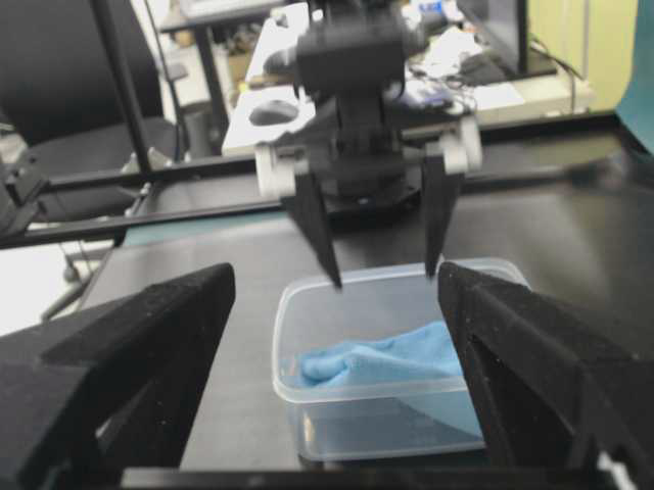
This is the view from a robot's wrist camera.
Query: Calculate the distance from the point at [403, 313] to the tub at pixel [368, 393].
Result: 148 millimetres
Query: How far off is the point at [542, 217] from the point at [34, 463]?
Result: 700 millimetres
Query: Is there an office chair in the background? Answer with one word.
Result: Yes
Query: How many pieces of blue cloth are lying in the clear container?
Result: one
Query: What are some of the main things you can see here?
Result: clear container, blue cloth, robot gripper, office chair, monitor
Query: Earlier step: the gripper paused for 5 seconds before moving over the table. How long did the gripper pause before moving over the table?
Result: 5 seconds
